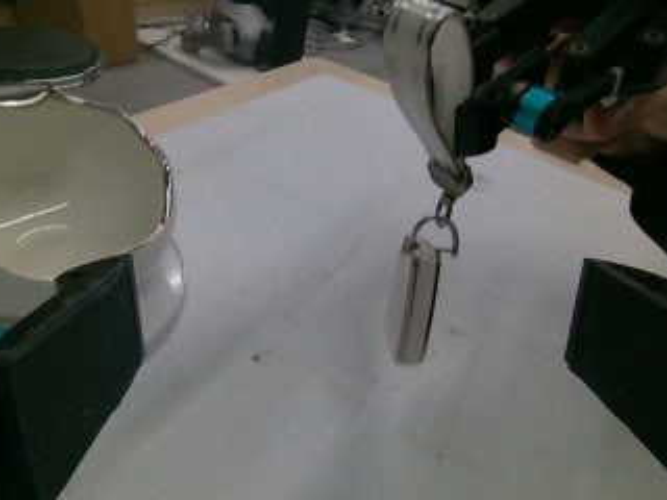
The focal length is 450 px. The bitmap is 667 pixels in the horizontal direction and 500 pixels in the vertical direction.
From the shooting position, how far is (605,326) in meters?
0.09

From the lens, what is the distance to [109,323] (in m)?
0.07

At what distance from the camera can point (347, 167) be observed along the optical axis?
1.596ft

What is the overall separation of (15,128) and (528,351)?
0.36 m

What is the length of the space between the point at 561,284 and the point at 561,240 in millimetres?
73

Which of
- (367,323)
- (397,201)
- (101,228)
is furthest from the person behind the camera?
(397,201)

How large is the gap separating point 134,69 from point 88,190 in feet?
7.16

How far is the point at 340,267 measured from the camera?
0.36 metres

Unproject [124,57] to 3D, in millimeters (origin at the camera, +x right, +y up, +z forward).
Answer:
(-1023, 941, 2142)

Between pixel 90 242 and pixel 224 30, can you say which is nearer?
pixel 90 242

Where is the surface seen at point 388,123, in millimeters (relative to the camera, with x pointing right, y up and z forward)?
(72, 166, 600)

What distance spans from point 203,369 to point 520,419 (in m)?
0.20

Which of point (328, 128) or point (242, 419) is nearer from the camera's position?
point (242, 419)

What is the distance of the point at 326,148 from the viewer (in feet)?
1.67

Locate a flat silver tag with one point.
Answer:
[413, 303]

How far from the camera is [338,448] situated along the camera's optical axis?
248 millimetres

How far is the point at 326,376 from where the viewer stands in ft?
0.92

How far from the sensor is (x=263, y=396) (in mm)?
261
